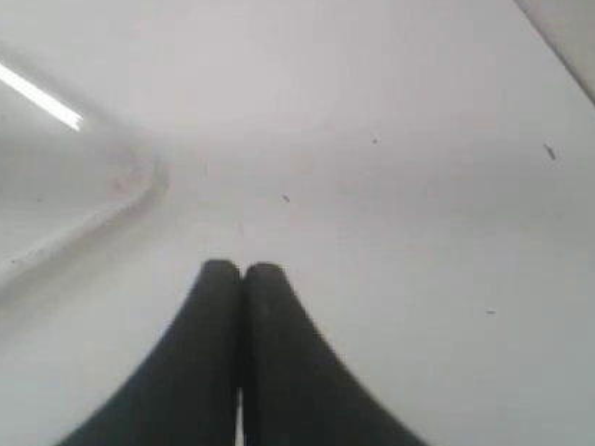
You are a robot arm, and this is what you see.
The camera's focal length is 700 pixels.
fingertip-to-tray at pixel 6,171 distance ... 0.281 meters.
